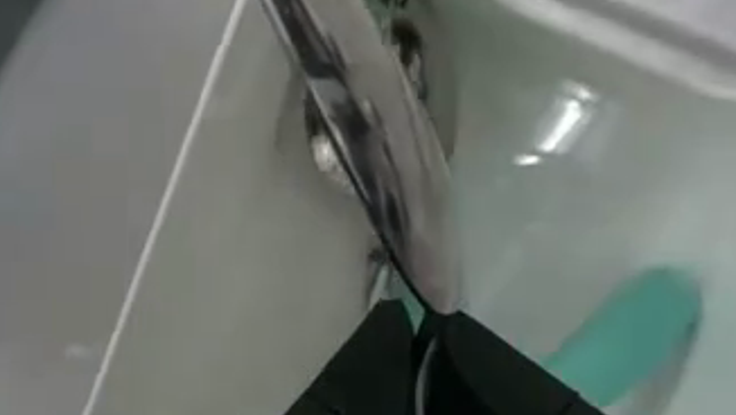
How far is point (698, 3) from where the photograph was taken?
0.668 feet

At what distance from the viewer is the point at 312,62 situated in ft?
0.269

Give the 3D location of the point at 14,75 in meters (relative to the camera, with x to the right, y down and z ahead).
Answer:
(-0.106, -0.040, 0.217)

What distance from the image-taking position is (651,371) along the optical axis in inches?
8.16

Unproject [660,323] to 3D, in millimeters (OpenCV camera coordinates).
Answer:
(81, 32, 205)

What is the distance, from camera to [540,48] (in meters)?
0.204

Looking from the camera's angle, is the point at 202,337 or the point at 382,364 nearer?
the point at 382,364

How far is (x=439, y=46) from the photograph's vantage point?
196 mm

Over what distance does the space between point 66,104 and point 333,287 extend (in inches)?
3.83

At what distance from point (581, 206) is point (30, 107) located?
0.166 m

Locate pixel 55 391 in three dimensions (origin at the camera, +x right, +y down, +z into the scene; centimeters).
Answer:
(-10.0, 5.9, 23.1)

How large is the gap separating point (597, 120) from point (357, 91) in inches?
5.63

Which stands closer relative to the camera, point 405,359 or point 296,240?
point 405,359

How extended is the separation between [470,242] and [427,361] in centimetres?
12.7

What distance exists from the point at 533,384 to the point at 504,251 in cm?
14.0

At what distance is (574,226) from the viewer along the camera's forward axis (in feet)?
0.701

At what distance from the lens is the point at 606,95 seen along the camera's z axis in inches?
8.18

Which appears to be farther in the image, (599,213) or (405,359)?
(599,213)

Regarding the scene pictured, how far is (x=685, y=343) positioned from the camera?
215 mm

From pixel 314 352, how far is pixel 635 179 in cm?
10.7

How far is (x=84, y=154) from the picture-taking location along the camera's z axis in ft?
0.719
